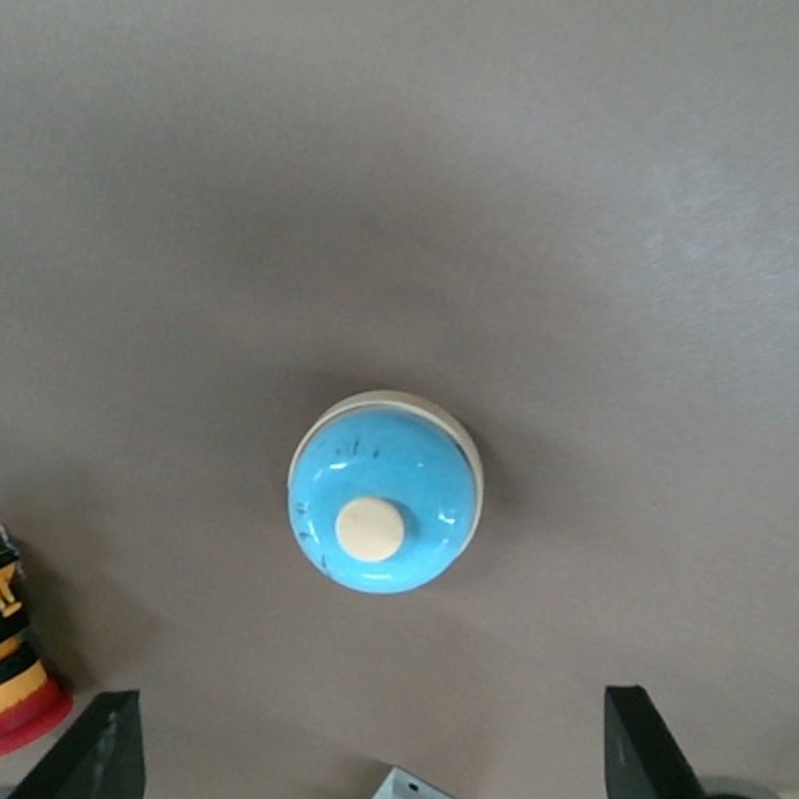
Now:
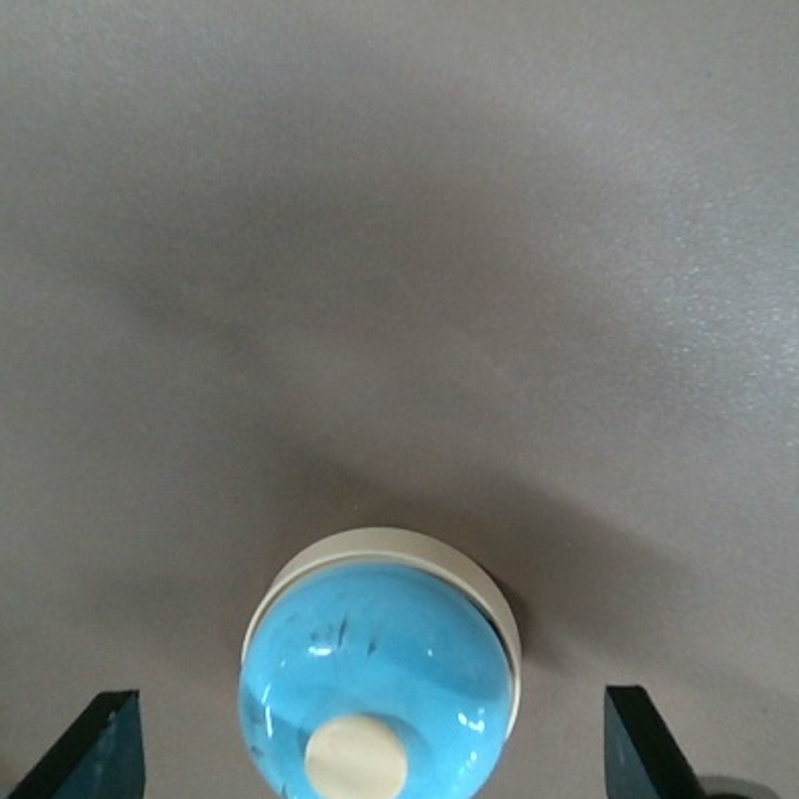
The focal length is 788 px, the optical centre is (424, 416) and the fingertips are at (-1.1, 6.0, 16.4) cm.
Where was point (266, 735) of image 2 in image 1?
[309, 520]
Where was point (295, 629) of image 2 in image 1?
[324, 449]
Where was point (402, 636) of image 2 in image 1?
[398, 451]
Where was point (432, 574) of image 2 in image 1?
[419, 416]
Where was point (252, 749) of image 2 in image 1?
[300, 535]
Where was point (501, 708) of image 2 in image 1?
[467, 511]
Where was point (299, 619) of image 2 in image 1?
[326, 443]
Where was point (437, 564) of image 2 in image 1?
[422, 410]
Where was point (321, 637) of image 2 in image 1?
[342, 451]
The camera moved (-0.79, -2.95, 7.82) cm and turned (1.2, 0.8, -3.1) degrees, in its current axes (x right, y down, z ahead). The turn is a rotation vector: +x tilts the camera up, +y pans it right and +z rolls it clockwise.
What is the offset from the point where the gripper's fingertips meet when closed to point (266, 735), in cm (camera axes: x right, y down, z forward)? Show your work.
In image 1: (309, 520)
Lens distortion: small
With the camera's turn undone = (309, 520) rotated by (-1.2, -0.8, 3.1) degrees = (291, 530)
Disparity in y = 530 - 735 = -205 px
Pixels from centre = 530 - 416 = 114 px
Depth = (focal length * move down - pixels from centre * move ahead) / disparity = (788 * (-2.95) - 114 * 7.82) / (-205) = (-2324.6 - 891.48) / (-205) = -3216.08 / (-205) = 15.7 cm
Right of the camera = (x - centre x) * depth / focal length = (266 - 424) * 15.7 / 788 = -3.1 cm
Down from the camera = (y - centre y) * depth / focal length = (735 - 416) * 15.7 / 788 = 6.4 cm
Offset = (right, down, depth) - fingertips = (-3.1, 6.4, 15.7) - (-1.1, 6.0, 16.4) = (-2.0, 0.4, -0.7) cm
Between the fingers? maybe
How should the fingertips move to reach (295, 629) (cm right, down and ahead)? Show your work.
In image 1: (324, 449)
Lens distortion: small
With the camera's turn undone = (324, 449) rotated by (-1.2, -0.8, 3.1) degrees = (311, 460)
Disparity in y = 460 - 629 = -169 px
Pixels from centre = 460 - 416 = 44 px
Depth = (focal length * move down - pixels from centre * move ahead) / disparity = (788 * (-2.95) - 44 * 7.82) / (-169) = (-2324.6 - 344.08) / (-169) = -2668.68 / (-169) = 15.8 cm
Right of the camera = (x - centre x) * depth / focal length = (295 - 424) * 15.8 / 788 = -2.6 cm
Down from the camera = (y - centre y) * depth / focal length = (629 - 416) * 15.8 / 788 = 4.3 cm
Offset = (right, down, depth) - fingertips = (-2.6, 4.3, 15.8) - (-1.1, 6.0, 16.4) = (-1.5, -1.7, -0.6) cm
Between the fingers? maybe
